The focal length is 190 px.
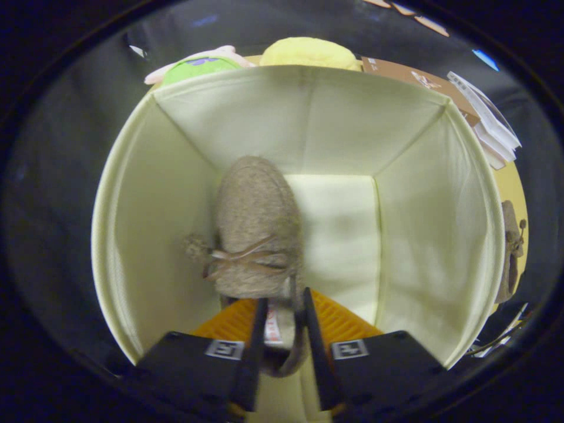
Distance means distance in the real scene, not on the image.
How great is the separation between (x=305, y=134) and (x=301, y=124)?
16 millimetres

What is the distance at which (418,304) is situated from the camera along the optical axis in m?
0.119

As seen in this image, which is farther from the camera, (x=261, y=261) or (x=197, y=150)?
(x=197, y=150)

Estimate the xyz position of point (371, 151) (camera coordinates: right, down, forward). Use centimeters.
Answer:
(8.7, -6.9, 16.7)

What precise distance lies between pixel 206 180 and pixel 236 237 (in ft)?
0.333

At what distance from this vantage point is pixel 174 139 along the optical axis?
0.133 meters

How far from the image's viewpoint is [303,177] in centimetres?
23.3

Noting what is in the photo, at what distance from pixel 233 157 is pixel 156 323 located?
0.192 m

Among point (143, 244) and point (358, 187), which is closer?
point (143, 244)

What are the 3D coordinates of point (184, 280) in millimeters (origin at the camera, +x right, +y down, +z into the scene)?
(-86, 68, 142)

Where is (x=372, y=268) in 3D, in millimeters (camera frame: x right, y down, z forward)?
(106, 77, 200)

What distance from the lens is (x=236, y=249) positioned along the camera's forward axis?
12.9cm

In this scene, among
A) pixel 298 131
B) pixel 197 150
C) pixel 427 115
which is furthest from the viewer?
pixel 197 150

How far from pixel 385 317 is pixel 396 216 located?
0.136 meters

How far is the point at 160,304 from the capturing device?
0.104m

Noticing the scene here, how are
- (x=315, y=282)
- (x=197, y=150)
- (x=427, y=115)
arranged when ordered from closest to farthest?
(x=427, y=115) < (x=197, y=150) < (x=315, y=282)

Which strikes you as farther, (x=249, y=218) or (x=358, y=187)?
(x=358, y=187)

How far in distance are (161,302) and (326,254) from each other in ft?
0.572

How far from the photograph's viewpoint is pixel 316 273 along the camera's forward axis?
20.3cm

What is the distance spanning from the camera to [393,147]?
0.152 meters

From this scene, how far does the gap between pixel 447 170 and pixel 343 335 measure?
0.140 m

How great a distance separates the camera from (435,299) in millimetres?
99

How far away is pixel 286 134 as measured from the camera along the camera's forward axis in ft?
0.507
